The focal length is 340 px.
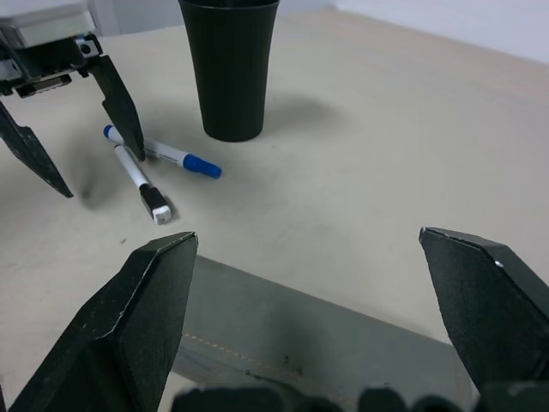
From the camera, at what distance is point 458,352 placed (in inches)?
3.27

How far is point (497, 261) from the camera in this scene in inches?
2.79

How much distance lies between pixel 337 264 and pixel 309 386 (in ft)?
0.265

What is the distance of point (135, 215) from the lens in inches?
9.14

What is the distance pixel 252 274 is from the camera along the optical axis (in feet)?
0.614

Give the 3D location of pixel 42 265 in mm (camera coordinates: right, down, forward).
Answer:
(-133, 35, 196)

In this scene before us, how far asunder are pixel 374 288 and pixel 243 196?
0.111 m

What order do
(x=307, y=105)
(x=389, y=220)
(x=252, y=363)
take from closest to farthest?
(x=252, y=363) < (x=389, y=220) < (x=307, y=105)

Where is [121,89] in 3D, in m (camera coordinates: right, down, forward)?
(-0.107, -0.083, 0.241)

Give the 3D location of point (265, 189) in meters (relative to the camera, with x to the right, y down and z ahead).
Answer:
(-0.004, -0.013, 0.257)

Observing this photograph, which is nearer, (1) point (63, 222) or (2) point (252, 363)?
(2) point (252, 363)

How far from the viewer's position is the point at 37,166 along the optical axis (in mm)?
205

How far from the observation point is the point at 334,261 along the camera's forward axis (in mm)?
206

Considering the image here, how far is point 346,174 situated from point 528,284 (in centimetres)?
21.4

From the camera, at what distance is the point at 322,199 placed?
9.84 inches

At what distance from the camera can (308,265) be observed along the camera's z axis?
0.202 metres

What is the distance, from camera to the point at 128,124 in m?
0.245

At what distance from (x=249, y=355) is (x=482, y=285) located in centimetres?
10.2

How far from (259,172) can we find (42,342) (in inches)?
6.95

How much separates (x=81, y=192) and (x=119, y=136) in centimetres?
6.2

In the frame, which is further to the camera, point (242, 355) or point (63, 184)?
point (63, 184)

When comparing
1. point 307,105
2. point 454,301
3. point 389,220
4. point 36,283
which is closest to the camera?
point 454,301
